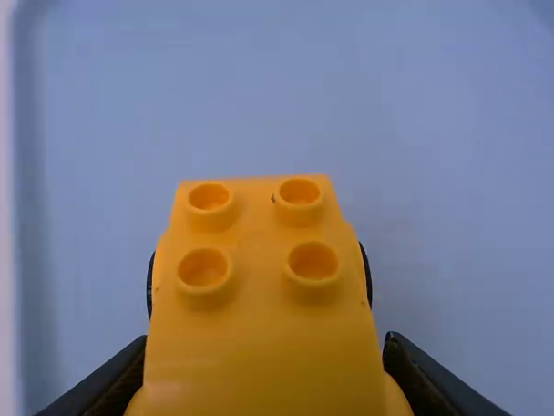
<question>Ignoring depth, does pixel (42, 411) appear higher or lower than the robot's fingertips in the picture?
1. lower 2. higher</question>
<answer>1.</answer>
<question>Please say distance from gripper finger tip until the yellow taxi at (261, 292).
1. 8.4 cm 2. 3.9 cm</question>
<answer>2.</answer>
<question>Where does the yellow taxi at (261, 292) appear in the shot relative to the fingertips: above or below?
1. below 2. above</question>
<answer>2.</answer>
